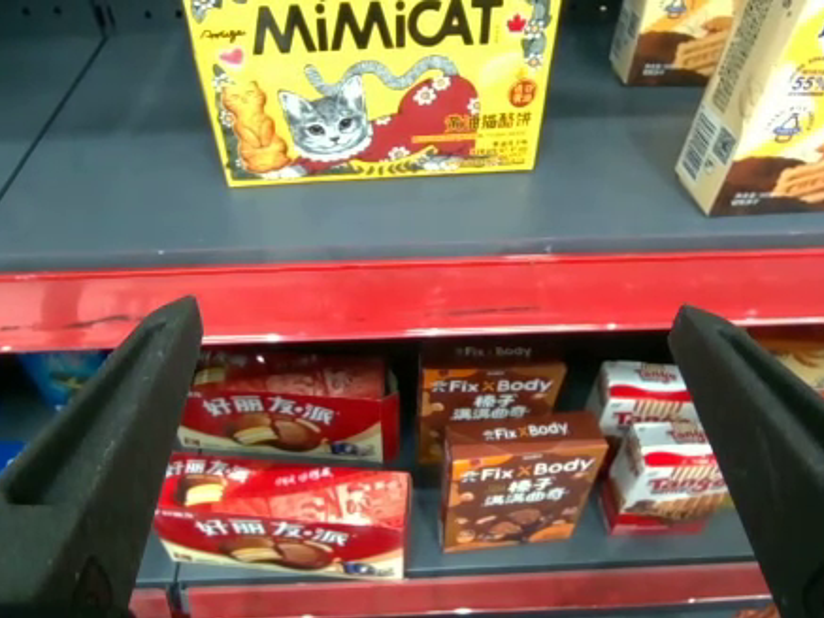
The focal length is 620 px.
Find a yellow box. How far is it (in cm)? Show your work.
Location: (370, 85)
Edge pixels: (204, 94), (545, 94)
Apparent size = 545 - 204 = 341 px
Actual size ~ 18.4 cm
Depth = focal length * actual size / apparent size = 620 * 18.4 / 341 = 33.5 cm
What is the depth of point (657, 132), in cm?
42.4
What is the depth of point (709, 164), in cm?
35.0
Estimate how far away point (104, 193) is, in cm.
34.8
